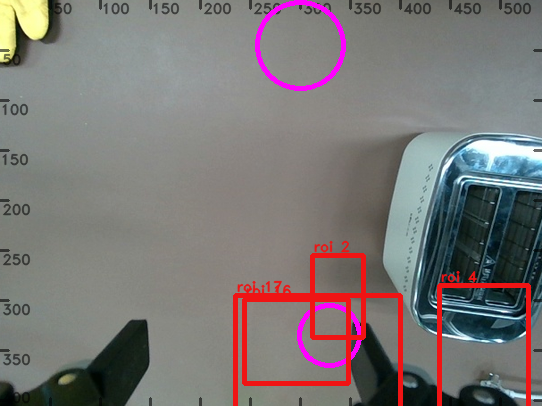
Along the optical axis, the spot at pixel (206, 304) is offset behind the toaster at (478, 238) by 23 cm.
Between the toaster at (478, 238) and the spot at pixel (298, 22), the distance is 39 cm.
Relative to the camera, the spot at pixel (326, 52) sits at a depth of 53 cm.
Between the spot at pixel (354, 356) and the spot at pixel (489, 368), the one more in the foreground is the spot at pixel (354, 356).
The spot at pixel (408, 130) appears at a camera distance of 54 cm.
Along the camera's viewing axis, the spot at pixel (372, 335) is 13 cm out.
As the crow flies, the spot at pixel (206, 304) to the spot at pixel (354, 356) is 54 cm.
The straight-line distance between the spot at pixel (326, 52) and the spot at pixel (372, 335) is 49 cm.
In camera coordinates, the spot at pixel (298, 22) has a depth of 52 cm.
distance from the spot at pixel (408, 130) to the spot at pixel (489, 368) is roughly 46 cm
